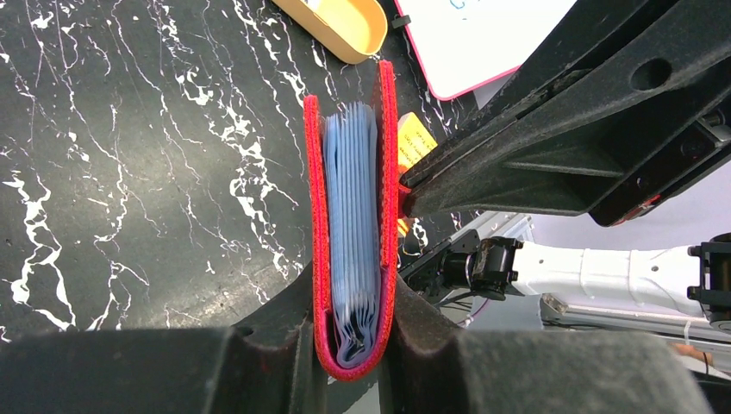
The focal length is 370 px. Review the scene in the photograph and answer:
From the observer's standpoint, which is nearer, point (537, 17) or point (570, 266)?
point (570, 266)

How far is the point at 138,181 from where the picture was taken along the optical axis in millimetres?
385

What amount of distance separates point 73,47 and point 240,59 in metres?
0.17

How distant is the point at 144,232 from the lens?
0.38 meters

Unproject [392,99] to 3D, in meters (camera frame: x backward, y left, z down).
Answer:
(-0.094, -0.009, -0.028)

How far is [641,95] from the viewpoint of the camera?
0.10 meters

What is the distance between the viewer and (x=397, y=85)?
0.63 metres

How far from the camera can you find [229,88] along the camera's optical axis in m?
0.45

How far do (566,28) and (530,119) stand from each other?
0.104 ft

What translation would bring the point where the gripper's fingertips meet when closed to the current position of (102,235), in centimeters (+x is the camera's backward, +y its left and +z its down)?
(-21.2, 24.9, 0.7)

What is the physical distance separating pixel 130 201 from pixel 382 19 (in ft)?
1.42

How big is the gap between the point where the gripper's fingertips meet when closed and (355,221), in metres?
0.06

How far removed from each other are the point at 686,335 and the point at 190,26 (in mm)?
896

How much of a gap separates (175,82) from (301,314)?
0.42m

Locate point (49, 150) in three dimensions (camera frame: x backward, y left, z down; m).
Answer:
(-0.344, 0.289, -0.056)

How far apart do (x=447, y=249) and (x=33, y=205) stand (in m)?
0.55

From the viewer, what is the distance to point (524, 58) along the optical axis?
59.5cm

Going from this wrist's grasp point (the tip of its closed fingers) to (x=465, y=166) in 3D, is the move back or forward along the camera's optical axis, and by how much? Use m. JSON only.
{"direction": "back", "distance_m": 0.027}

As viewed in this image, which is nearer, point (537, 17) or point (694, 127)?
point (694, 127)

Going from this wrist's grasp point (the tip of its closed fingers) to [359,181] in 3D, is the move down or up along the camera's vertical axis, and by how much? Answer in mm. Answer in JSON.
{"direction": "up", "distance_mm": 25}

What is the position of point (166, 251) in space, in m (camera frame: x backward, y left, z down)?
(-0.394, 0.204, 0.043)

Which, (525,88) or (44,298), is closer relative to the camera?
(525,88)

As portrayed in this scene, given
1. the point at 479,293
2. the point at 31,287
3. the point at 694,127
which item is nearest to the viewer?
the point at 694,127

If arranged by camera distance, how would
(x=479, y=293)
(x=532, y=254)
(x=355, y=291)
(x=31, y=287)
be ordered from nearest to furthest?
1. (x=355, y=291)
2. (x=31, y=287)
3. (x=532, y=254)
4. (x=479, y=293)

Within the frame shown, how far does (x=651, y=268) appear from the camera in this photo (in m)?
0.41

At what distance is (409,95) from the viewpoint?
2.106ft

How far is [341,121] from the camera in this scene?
0.10m
